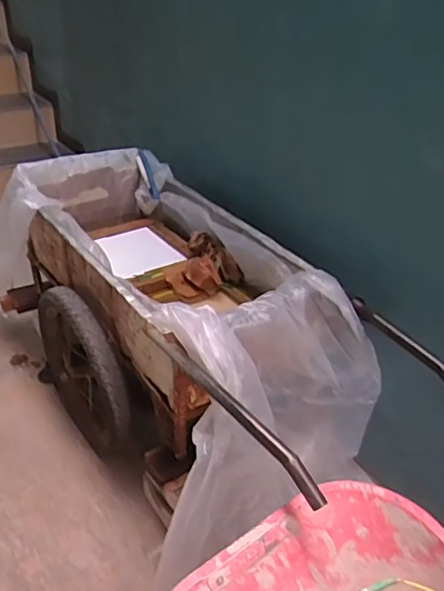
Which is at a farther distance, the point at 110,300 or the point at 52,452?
the point at 52,452

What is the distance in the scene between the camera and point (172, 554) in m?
1.178

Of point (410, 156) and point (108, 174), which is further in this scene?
point (108, 174)

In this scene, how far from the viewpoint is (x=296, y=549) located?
3.285 feet

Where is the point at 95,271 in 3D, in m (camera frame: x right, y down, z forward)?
(-0.349, -0.055, 1.511)

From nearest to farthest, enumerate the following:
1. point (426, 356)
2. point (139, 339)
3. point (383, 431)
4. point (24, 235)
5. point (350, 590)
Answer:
point (350, 590)
point (426, 356)
point (139, 339)
point (383, 431)
point (24, 235)

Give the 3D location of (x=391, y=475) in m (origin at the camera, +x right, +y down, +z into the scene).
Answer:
(0.555, 0.595, 1.687)

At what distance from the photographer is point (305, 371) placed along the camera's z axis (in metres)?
1.452

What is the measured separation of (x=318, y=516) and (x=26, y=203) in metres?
1.287

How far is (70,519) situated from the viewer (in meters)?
1.571

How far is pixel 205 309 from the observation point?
4.017 feet

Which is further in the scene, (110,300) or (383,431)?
(383,431)

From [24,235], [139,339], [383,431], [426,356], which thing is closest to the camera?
[426,356]

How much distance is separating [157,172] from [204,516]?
1.280m

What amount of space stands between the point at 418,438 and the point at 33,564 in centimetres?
117.9

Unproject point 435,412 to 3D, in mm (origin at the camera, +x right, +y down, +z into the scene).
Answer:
(615, 344, 1511)

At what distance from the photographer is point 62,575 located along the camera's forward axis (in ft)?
4.663

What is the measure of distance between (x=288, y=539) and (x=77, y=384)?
0.941m

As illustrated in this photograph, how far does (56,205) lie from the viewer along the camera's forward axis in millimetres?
1830

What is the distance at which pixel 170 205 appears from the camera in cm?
203.3

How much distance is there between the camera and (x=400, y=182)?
1.355 metres

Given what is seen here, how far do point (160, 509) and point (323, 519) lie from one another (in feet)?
2.306

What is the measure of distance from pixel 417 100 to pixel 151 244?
1.037 m
